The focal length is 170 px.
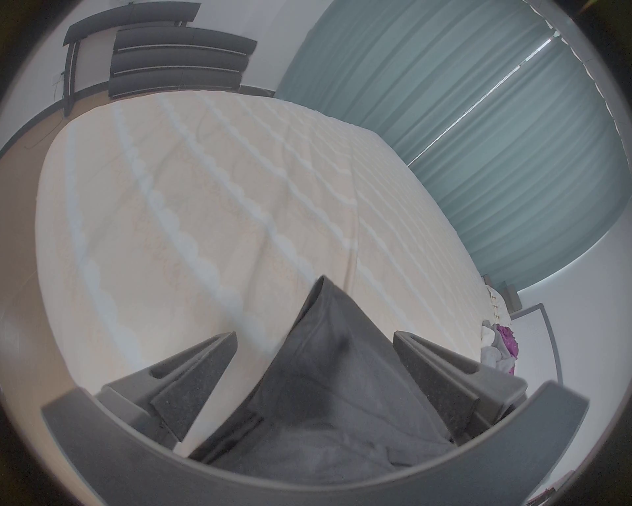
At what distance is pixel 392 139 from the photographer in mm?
1236

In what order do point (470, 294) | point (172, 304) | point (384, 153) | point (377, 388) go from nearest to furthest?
1. point (172, 304)
2. point (377, 388)
3. point (470, 294)
4. point (384, 153)

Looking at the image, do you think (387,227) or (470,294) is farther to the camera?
(470,294)

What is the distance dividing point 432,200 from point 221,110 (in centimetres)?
116.2

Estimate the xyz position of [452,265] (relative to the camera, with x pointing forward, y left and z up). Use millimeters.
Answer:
(516, -496, -43)

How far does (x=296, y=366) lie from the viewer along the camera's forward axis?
0.121 m

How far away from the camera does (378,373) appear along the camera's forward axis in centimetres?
14.8

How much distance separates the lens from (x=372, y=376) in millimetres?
145

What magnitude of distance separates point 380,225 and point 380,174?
0.263 metres

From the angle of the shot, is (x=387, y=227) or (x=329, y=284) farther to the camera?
(x=387, y=227)

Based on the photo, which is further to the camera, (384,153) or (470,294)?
(384,153)

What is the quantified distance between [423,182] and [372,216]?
54.05 inches

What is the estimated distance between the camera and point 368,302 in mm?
201

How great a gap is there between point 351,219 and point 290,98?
2185 millimetres

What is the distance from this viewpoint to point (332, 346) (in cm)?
14.4

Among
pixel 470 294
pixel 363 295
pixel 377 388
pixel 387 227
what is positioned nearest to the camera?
pixel 377 388

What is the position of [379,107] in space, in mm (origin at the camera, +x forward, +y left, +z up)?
(1156, -559, 1282)

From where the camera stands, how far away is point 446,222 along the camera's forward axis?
0.877 metres

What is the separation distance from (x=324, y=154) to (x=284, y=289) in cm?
30.2

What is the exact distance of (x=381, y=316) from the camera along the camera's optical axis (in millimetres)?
204

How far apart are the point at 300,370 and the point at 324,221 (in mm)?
170

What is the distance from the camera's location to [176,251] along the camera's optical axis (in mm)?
110

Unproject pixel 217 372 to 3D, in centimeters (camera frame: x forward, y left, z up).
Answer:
(6.7, 4.9, -6.0)
